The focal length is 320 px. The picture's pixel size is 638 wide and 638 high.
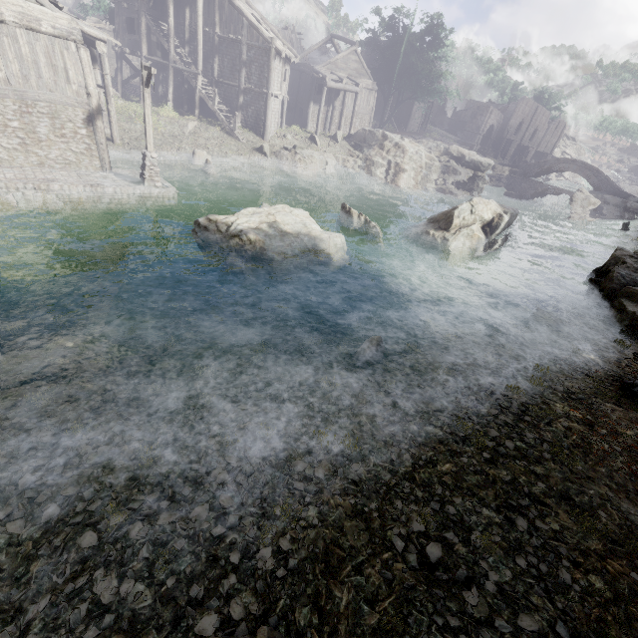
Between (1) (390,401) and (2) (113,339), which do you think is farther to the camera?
(2) (113,339)

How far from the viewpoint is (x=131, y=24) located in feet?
83.9

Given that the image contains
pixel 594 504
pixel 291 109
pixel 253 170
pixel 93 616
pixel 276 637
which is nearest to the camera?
pixel 276 637

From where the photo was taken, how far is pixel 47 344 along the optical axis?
7.93 m

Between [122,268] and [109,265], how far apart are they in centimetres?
52

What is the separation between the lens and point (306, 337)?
986cm

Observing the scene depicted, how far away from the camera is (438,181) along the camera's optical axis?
3909 centimetres

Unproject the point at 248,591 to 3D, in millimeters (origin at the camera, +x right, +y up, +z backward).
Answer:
(-890, -3452, -4039)

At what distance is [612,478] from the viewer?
5926 mm

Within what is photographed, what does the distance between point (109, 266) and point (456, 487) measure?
12.5 metres

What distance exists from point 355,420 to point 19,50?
62.8 feet

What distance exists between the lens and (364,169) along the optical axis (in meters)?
32.1

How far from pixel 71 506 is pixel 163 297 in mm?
6822

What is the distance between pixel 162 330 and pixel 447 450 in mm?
7845

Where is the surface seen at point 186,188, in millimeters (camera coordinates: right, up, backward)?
(-7822, 7704, -18891)

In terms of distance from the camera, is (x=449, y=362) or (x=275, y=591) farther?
(x=449, y=362)

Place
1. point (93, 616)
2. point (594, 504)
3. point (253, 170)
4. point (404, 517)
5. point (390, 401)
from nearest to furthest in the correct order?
point (93, 616) < point (404, 517) < point (594, 504) < point (390, 401) < point (253, 170)

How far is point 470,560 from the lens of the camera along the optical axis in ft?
14.8

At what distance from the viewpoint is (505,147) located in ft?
191

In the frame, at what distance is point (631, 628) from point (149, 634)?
5762 millimetres

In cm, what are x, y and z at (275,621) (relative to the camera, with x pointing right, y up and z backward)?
(-51, -357, -376)

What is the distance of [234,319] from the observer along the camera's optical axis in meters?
10.1

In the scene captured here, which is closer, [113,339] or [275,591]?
[275,591]
